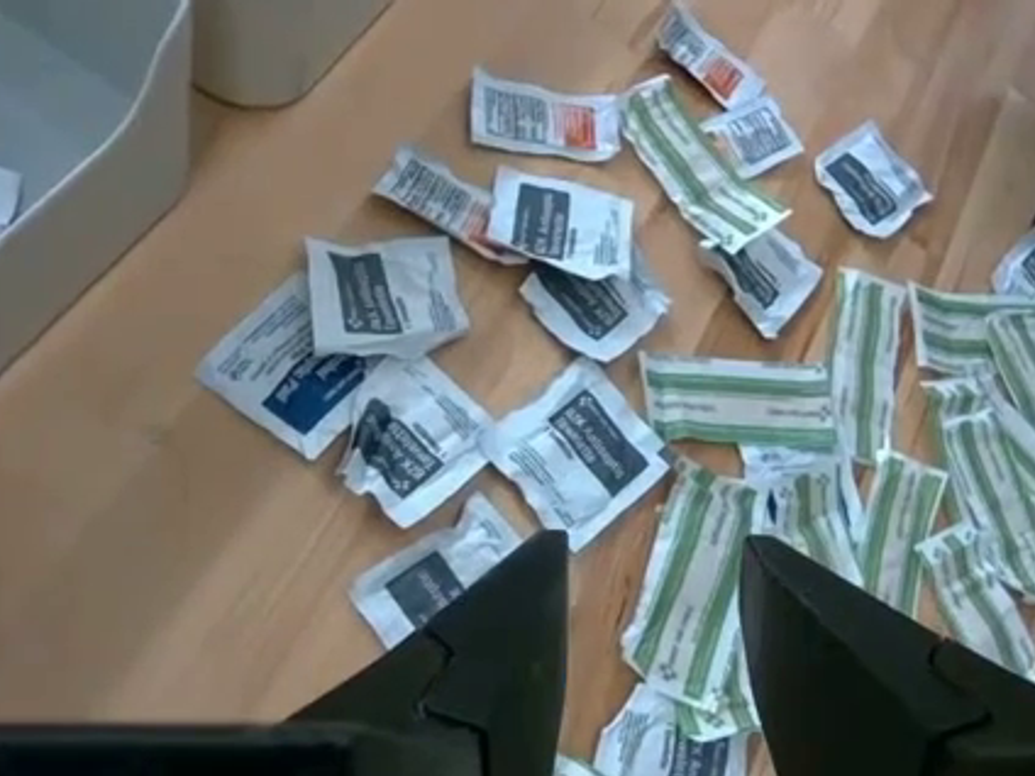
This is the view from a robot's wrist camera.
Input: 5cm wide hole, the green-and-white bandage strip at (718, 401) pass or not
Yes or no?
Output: yes
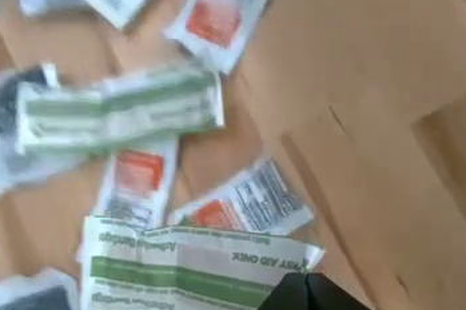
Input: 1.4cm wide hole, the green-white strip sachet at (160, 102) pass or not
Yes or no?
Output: no
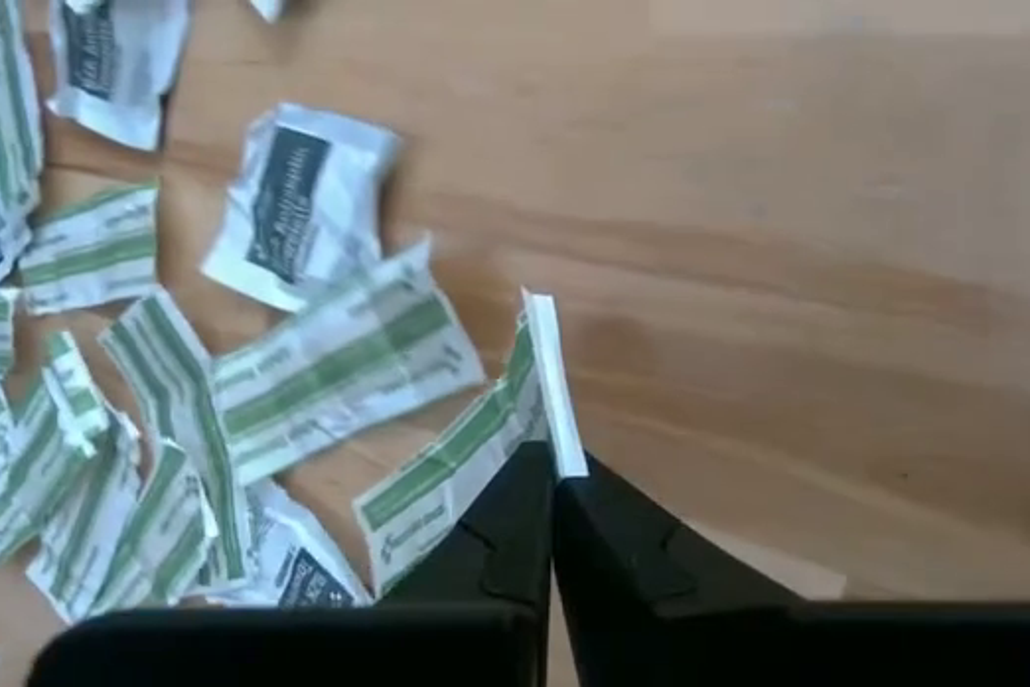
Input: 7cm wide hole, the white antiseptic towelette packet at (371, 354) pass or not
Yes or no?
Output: yes
